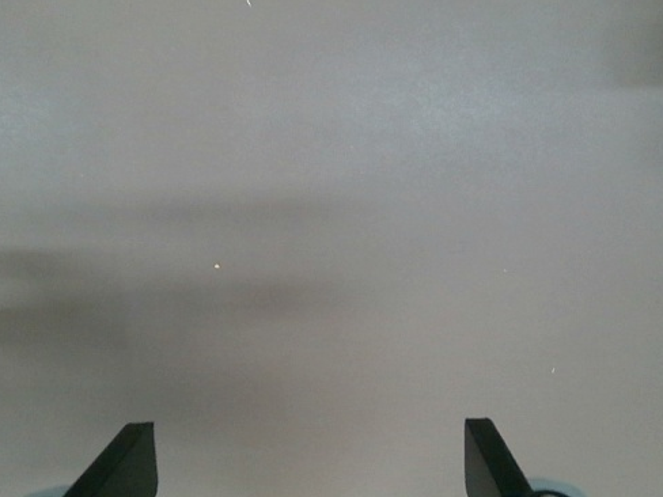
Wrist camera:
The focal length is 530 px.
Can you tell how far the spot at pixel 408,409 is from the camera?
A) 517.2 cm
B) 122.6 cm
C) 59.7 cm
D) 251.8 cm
C) 59.7 cm
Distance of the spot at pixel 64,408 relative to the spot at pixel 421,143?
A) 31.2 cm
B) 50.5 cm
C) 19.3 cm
B) 50.5 cm
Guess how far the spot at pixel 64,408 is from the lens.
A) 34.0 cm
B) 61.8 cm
B) 61.8 cm
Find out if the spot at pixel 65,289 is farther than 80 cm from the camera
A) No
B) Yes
A) No
